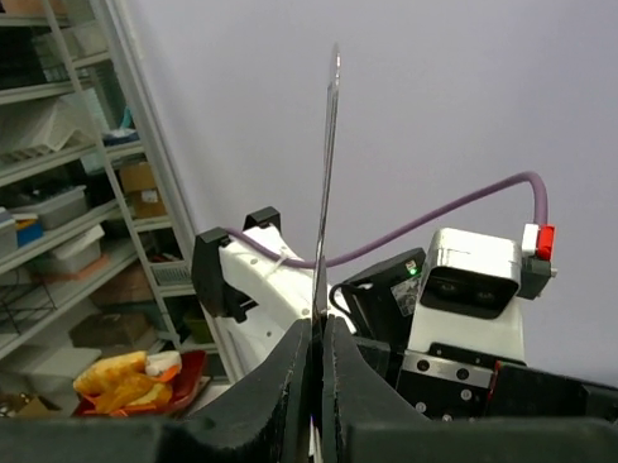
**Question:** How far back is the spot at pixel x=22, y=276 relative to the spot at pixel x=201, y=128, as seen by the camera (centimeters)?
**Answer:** I'd say 153.7 cm.

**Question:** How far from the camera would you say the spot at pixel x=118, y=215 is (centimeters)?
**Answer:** Around 259.8 cm.

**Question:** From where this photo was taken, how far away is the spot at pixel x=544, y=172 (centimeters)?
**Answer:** It's about 67.5 cm away.

